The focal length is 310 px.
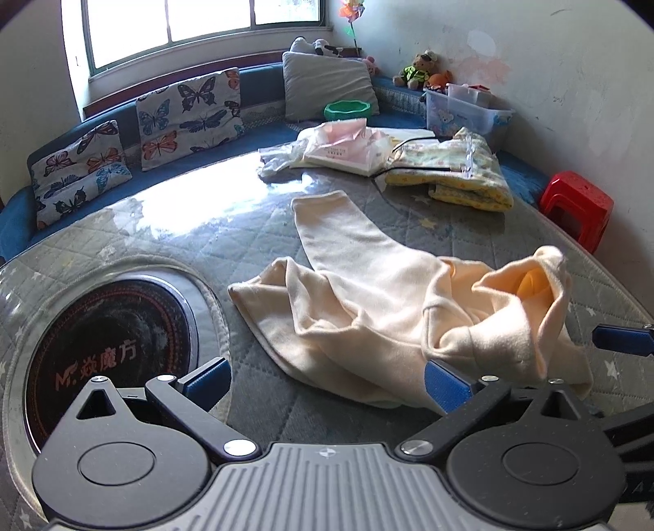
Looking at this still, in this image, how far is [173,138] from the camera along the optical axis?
1.339 m

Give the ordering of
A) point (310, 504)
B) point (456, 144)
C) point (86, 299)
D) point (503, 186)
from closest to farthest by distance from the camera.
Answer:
1. point (310, 504)
2. point (86, 299)
3. point (503, 186)
4. point (456, 144)

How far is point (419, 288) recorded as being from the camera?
243 mm

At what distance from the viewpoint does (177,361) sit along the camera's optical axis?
0.234 m

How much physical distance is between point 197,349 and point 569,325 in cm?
36.5

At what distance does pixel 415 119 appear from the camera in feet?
5.047

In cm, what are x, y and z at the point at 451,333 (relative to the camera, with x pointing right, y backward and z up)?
(6.8, -15.8, -2.6)

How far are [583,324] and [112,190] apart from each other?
5.736 feet

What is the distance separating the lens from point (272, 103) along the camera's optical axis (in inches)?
62.69

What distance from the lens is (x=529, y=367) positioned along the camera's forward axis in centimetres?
12.1

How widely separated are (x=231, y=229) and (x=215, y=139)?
1399 millimetres

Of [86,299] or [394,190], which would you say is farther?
[394,190]

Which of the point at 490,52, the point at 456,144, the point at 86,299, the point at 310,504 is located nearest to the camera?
the point at 310,504

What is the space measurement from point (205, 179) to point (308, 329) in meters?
0.372

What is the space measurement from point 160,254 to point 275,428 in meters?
0.254

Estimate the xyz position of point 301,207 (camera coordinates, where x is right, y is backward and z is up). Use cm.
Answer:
(-3.3, -35.1, 9.4)

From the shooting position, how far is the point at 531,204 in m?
0.988

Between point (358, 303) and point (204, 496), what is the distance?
19.8 centimetres

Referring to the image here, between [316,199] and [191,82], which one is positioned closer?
[316,199]

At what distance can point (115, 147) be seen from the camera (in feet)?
3.993

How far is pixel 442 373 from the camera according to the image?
0.120 meters

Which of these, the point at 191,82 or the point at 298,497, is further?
the point at 191,82

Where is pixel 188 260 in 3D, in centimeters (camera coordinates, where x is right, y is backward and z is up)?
(-15.9, -31.7, 3.0)
